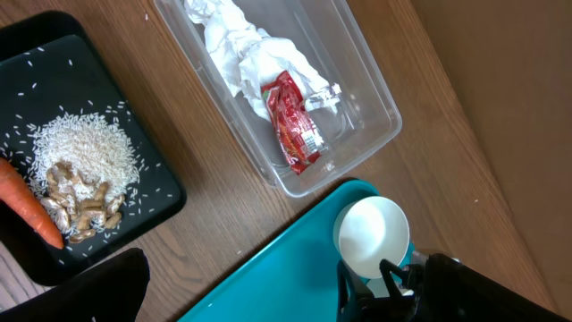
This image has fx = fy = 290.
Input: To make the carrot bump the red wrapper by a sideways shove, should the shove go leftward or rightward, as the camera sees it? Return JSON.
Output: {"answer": "rightward"}
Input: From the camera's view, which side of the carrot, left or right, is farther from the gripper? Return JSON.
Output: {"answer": "left"}
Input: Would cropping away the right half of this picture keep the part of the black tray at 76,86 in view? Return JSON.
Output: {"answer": "yes"}
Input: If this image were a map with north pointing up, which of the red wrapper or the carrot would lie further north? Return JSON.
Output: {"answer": "the red wrapper"}
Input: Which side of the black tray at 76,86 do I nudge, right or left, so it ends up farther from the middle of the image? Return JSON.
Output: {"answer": "right"}
